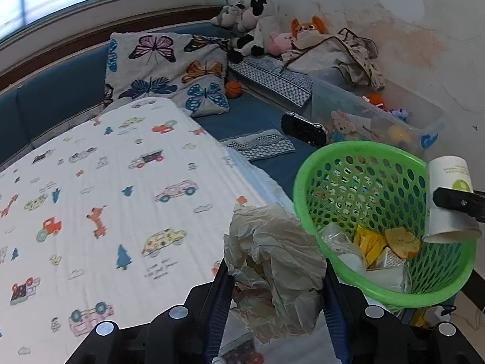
Q: To push the grey-white paper wad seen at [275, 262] toward the white paper cup, which side of the grey-white paper wad does my hand go on, left or right, from the camera's view?
A: left
Q: Compared with the grey-white paper wad, which side edge of the frame is the white paper cup closer to, left or right?
A: right
Q: If the camera's view of one object were obstructed by the other after lining them up, which would be doing the obstructing, the white paper cup or the grey-white paper wad?
A: the grey-white paper wad
Q: Which would a tape measure from the camera show a smaller reading for, the grey-white paper wad or the white paper cup?
A: the grey-white paper wad
Q: Suppose the wrist-camera picture is spun 180 degrees. Of the grey-white paper wad or the white paper cup, which ends up closer to the image's top?
A: the grey-white paper wad
Q: The green perforated basket seen at [369, 184] lands on which side, right or left, if the image is flipped top-to-bottom?
A: right
